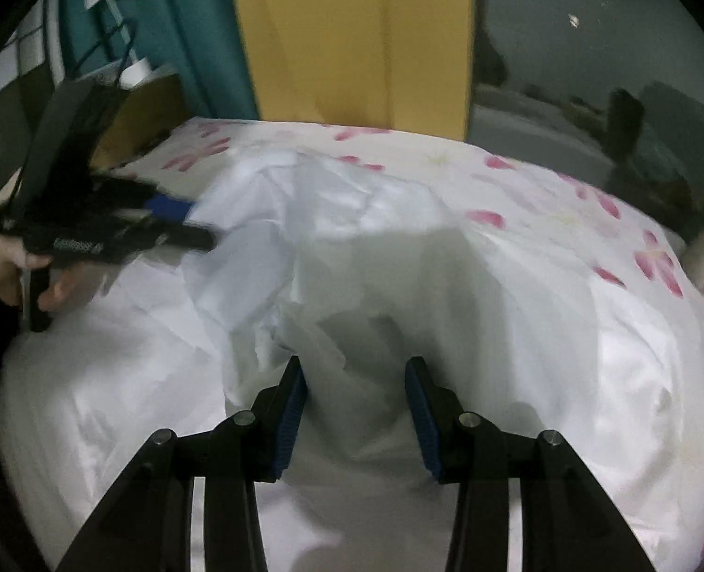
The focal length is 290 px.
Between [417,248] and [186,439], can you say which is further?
[417,248]

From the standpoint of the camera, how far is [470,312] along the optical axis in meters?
0.125

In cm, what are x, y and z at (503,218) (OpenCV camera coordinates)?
(13.0, -5.9, 22.1)

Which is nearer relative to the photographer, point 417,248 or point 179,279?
point 417,248

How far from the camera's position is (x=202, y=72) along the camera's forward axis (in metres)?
0.351

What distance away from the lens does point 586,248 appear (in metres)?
0.192

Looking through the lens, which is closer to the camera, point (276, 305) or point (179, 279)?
point (276, 305)

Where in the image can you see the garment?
[275, 226]

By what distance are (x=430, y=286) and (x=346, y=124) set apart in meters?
0.343

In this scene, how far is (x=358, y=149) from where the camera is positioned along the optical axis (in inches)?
12.70

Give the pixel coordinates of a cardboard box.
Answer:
(140, 110)

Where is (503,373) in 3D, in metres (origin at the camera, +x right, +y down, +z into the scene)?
(0.068, 0.039, 0.112)

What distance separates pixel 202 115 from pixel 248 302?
0.523 meters

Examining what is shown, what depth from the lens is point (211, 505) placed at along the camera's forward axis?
0.142ft

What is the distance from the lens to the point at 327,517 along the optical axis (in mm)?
88

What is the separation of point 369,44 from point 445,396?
0.385 meters

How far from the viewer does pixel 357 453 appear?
105 millimetres

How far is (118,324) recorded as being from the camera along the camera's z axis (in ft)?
0.552

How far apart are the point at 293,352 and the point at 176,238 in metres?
0.102
